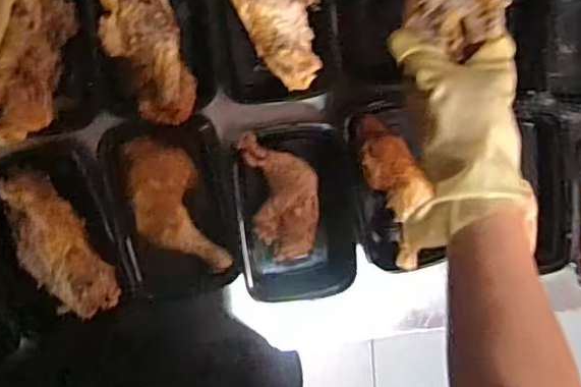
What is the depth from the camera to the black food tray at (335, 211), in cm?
72.0
